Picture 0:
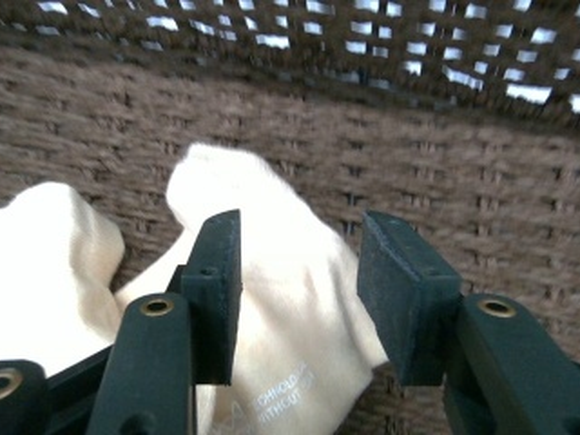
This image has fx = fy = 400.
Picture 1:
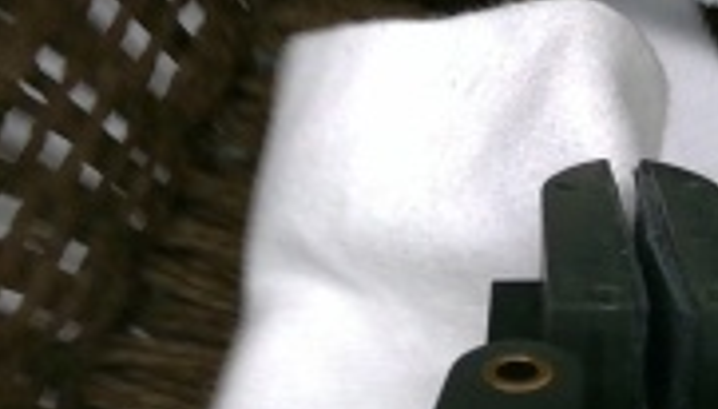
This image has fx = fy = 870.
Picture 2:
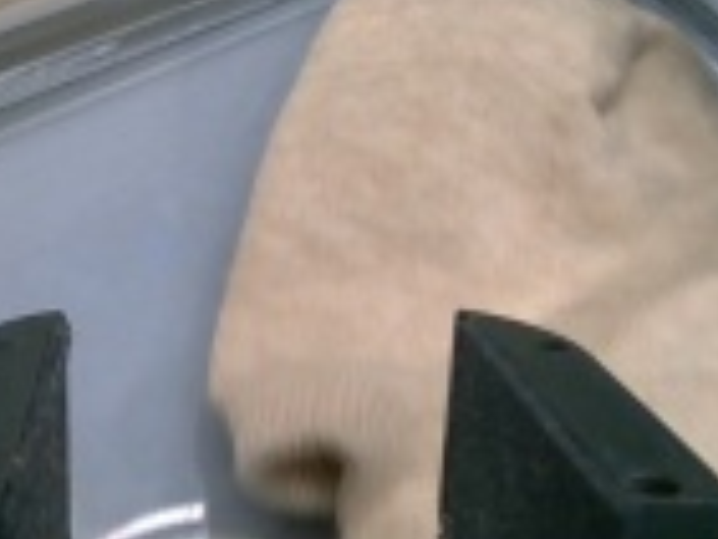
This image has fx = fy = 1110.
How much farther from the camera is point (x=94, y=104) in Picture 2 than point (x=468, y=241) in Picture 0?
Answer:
28 mm.
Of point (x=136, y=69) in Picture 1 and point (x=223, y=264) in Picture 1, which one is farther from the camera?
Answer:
Point (x=223, y=264) in Picture 1.
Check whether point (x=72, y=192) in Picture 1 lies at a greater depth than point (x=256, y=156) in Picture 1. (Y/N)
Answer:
N.
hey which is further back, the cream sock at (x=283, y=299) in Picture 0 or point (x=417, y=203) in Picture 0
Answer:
Point (x=417, y=203) in Picture 0.
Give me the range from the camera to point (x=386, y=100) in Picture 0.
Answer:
164 mm.
